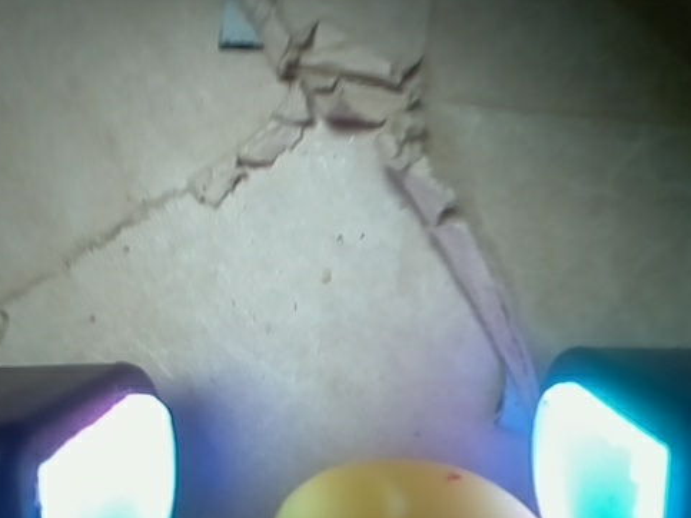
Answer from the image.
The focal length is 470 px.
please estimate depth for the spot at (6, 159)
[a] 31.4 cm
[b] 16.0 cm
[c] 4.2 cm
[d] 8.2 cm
d
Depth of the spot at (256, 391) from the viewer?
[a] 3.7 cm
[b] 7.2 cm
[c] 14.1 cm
b
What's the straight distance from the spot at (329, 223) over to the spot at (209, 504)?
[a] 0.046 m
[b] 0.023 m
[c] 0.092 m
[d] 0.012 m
a
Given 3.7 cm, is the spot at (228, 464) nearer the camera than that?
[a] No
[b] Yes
a
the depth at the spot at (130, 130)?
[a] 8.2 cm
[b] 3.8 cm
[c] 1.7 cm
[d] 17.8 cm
a
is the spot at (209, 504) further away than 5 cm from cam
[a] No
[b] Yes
b
